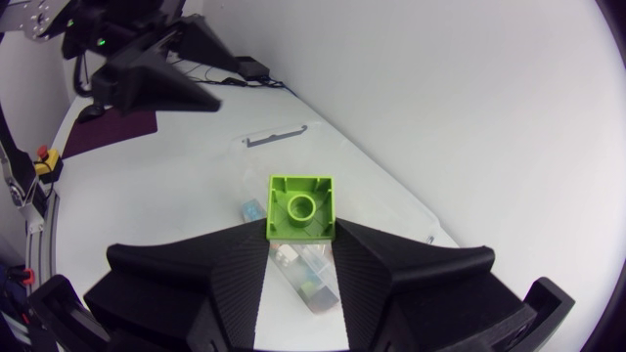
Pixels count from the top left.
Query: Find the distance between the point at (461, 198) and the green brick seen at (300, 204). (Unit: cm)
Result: They're about 55.3 centimetres apart.
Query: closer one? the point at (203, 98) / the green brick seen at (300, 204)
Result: Going with the green brick seen at (300, 204).
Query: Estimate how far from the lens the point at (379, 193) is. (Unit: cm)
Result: It's about 33.5 centimetres away.
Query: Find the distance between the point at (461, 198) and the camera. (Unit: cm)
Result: That's 47.0 centimetres.
